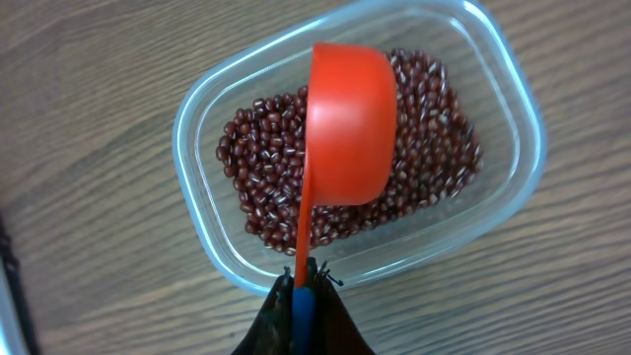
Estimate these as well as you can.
> Which is the closer of the two, the spot at x=466, y=177 or the spot at x=111, y=61?
spot at x=466, y=177
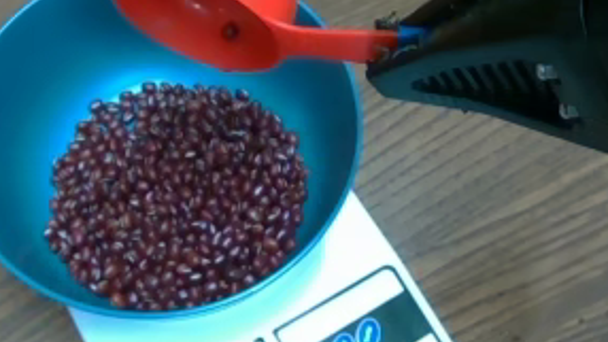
> Which is the closer of the two, the spot at x=251, y=238 or the spot at x=487, y=130?
spot at x=251, y=238
